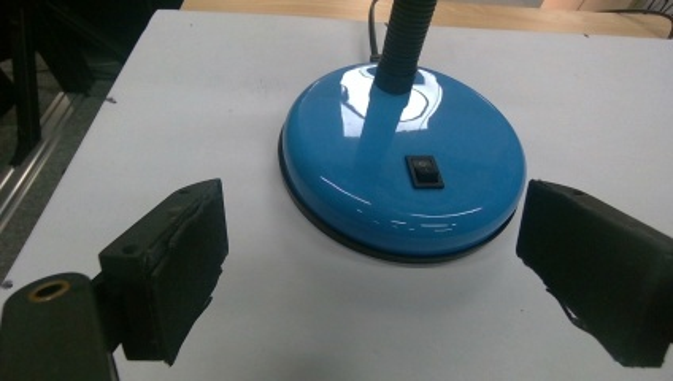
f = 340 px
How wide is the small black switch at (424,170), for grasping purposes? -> It's about 1.5 cm across.
